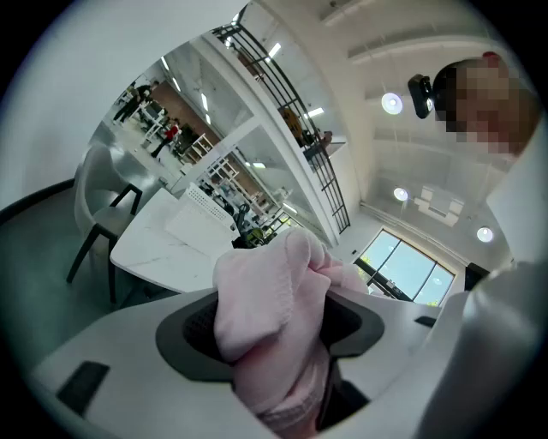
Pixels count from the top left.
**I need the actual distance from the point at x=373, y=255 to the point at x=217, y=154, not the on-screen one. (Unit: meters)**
6.23 m

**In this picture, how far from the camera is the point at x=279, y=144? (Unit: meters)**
2.70 m

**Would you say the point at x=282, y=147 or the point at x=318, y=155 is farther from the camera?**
the point at x=318, y=155

